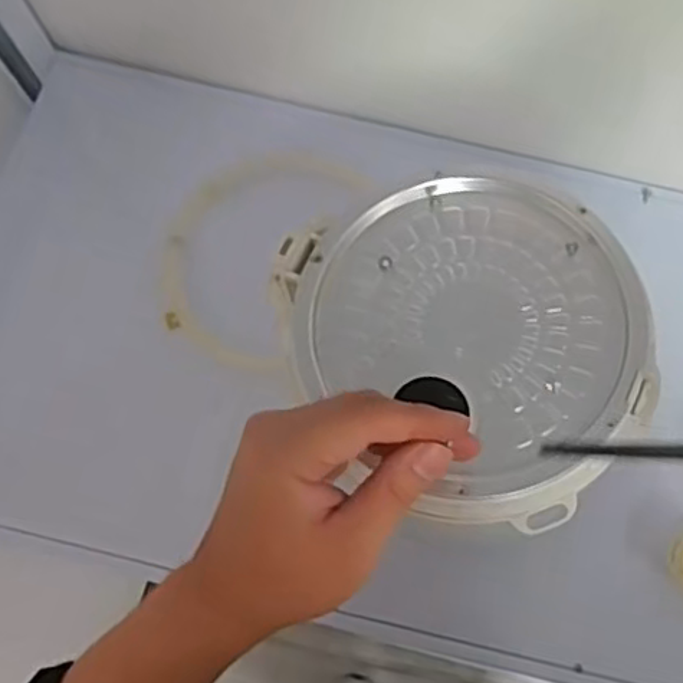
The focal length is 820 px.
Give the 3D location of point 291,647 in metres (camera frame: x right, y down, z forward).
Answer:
(-0.076, 0.510, 1.372)

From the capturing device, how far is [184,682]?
14.37 inches

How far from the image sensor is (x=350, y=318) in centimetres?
44.6

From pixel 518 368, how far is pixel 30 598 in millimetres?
686

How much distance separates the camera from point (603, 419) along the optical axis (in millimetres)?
408

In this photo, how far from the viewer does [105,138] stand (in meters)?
0.815

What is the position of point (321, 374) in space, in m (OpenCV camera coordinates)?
(-0.008, 0.018, 0.434)

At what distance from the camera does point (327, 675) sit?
1396mm

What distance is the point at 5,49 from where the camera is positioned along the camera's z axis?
0.742 metres

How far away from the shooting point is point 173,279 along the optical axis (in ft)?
2.294

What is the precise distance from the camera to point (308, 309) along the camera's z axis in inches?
17.56

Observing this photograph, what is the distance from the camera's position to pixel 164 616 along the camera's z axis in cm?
36.4

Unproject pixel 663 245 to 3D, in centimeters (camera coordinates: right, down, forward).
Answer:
(27.4, -8.1, 66.5)

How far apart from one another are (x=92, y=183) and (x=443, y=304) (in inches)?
19.11
